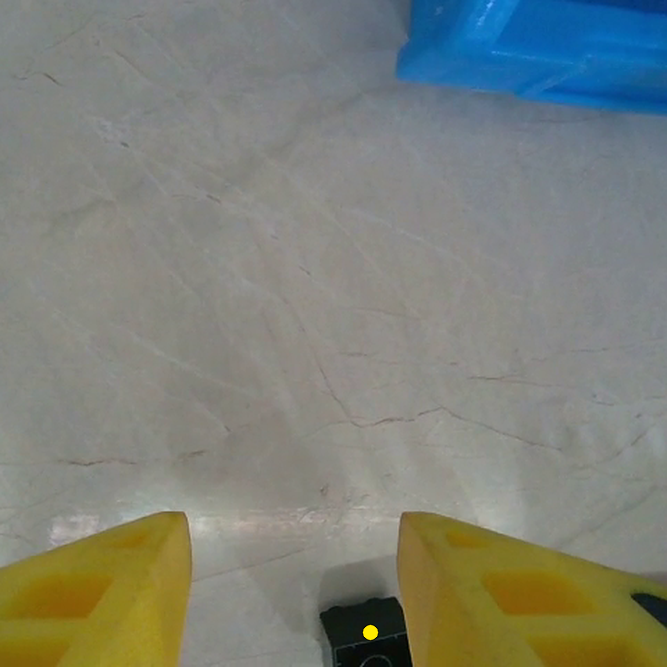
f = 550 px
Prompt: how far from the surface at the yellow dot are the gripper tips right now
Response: 13.0 centimetres

